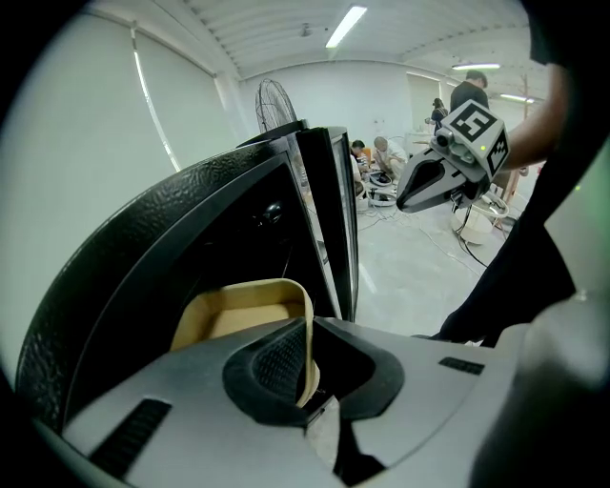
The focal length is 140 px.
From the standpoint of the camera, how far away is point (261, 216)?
223mm

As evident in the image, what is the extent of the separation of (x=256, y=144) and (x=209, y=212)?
0.097 metres

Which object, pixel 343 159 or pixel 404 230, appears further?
pixel 404 230

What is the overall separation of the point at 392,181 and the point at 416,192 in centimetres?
281.0

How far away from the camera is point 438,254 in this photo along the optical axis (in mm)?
1093

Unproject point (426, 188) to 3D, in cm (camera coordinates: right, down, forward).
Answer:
(17.4, -8.3, 16.5)

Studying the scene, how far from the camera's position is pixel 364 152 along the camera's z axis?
2.881 meters

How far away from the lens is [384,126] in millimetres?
2792

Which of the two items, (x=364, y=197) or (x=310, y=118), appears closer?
(x=364, y=197)

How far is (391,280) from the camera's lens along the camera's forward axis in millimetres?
1071

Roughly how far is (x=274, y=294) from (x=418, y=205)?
23.2cm

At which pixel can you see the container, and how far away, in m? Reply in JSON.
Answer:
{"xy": [242, 315], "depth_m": 0.155}

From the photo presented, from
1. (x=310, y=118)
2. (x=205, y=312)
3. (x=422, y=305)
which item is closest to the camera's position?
(x=205, y=312)

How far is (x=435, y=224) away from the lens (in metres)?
1.370

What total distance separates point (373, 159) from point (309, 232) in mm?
3633

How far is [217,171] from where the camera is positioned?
8.2cm

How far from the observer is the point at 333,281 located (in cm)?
41.7

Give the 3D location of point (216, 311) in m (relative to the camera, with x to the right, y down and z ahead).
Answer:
(-0.115, 0.085, 0.158)
